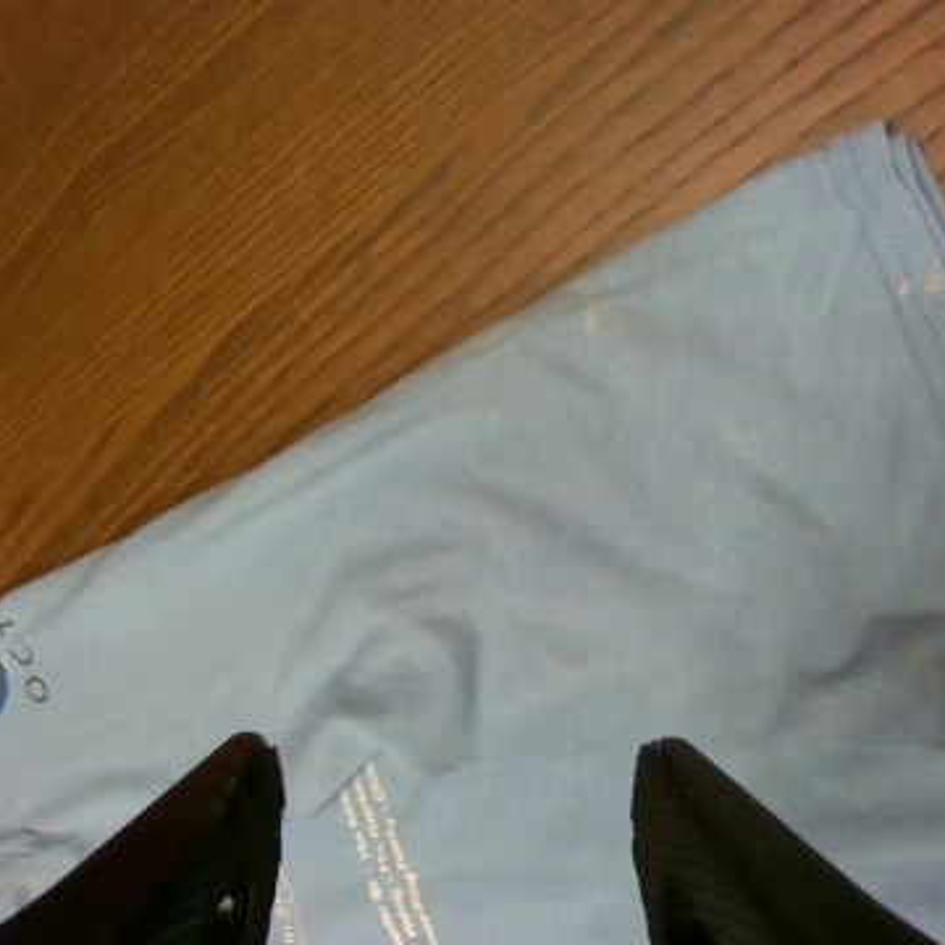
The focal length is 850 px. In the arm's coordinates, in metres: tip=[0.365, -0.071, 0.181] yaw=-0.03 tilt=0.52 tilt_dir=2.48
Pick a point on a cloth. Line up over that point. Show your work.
Cloth: pixel (686, 521)
Where the gripper would land: (714, 512)
Error right in the picture ≈ -0.009 m
Error up in the picture ≈ -0.004 m
Picture right, in the arm's axes = (cos(yaw), sin(yaw)) = (cos(-0.03), sin(-0.03)) = (1.000, -0.030)
Picture up, in the arm's axes = (-sin(yaw), cos(yaw)) = (0.030, 1.000)
Move = error right * picture right + error up * picture up = -0.009 * (1.000, -0.030) + (-0.004) * (0.030, 1.000) = (-0.009, -0.004) m
Target = tip + move = (0.365, -0.071) + (-0.009, -0.004) = (0.356, -0.075) m
Distance to move = sqrt((-0.009)^2 + (-0.004)^2) = 0.010 m
Lined up before the move (within 0.02 m)? 0.010 < 0.02, so yes
